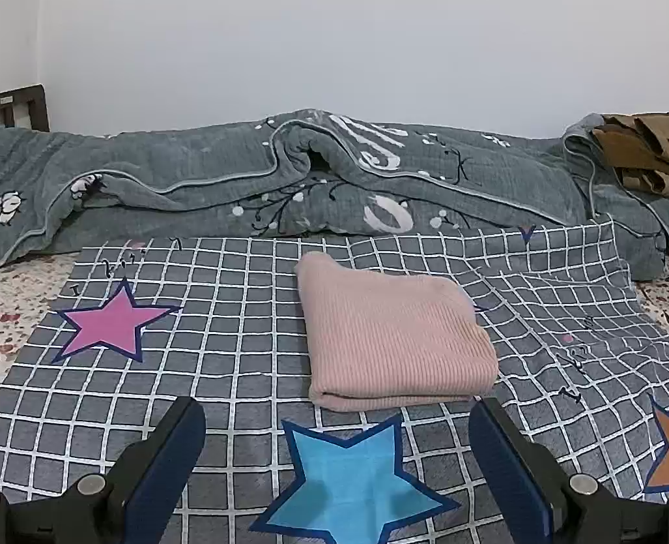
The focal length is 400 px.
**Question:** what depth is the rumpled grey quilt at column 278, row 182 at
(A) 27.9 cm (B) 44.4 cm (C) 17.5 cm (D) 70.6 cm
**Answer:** (D)

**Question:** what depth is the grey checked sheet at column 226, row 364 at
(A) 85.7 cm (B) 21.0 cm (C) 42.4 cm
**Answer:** (C)

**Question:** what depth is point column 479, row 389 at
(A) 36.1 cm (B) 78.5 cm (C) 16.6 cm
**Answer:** (A)

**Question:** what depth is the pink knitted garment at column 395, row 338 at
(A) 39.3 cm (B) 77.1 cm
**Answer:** (A)

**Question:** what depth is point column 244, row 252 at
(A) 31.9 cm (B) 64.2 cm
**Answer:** (B)

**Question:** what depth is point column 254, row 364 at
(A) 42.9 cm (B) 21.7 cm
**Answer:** (A)

